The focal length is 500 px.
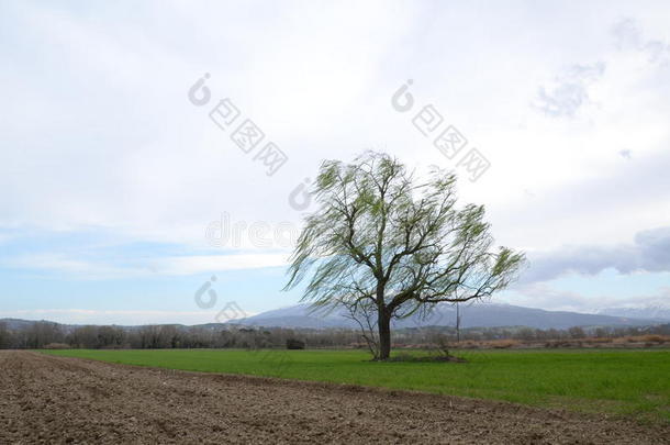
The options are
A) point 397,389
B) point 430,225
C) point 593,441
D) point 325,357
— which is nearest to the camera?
point 593,441

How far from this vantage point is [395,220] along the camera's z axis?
104 ft

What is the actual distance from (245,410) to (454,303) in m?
22.0

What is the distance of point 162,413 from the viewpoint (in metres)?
11.3

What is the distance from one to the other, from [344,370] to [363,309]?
874 cm

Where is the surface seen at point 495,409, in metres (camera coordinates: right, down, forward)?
(3.68, 4.27, 11.48)

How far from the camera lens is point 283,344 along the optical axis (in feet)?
225

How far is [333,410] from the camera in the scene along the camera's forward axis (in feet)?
38.0

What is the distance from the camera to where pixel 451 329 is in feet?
107

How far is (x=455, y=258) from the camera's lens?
102ft

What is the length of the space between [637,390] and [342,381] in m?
9.09

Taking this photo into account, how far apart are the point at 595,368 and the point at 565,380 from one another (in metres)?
5.49

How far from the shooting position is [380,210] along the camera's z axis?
102 ft

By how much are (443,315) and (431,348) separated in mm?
2369

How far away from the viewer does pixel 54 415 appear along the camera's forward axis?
11.3 meters

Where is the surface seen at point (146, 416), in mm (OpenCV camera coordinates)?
(-4092, 4224, 10906)

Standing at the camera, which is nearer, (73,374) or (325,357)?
(73,374)

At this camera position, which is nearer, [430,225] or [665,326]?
[430,225]

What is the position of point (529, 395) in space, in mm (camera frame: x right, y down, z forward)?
(5191, 4592, 13367)

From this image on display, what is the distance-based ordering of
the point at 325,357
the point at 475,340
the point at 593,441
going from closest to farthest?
1. the point at 593,441
2. the point at 325,357
3. the point at 475,340

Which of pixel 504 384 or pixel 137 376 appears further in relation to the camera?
pixel 137 376

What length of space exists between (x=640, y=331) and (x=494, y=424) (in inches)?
2866

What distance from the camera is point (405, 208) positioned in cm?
3167
